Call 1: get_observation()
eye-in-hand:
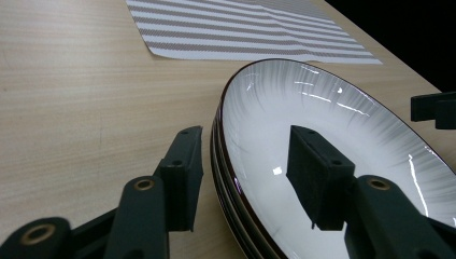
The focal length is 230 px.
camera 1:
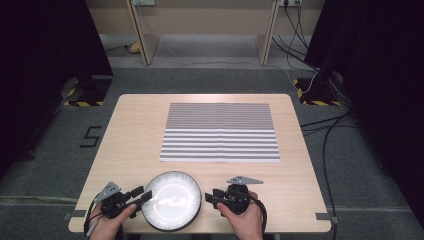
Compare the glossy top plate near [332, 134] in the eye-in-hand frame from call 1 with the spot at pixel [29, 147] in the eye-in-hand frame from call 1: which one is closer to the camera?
The spot at pixel [29, 147] in the eye-in-hand frame from call 1
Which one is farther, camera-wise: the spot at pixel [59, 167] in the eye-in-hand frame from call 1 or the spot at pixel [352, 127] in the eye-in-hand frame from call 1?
The spot at pixel [352, 127] in the eye-in-hand frame from call 1
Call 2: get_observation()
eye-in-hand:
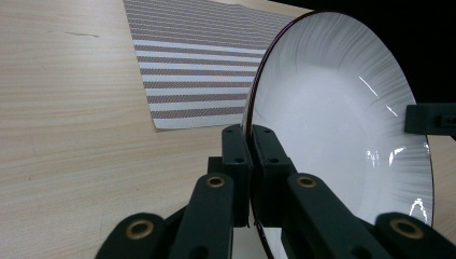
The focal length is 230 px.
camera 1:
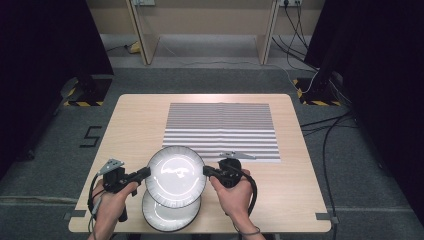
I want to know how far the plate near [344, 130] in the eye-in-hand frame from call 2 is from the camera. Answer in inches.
7.4 inches
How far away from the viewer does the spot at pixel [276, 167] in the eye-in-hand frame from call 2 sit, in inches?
3.0 inches
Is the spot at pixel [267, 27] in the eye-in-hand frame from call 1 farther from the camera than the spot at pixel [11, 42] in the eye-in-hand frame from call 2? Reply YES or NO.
YES
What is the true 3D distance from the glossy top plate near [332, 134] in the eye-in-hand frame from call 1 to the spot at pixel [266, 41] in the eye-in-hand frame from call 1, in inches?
6.6 inches
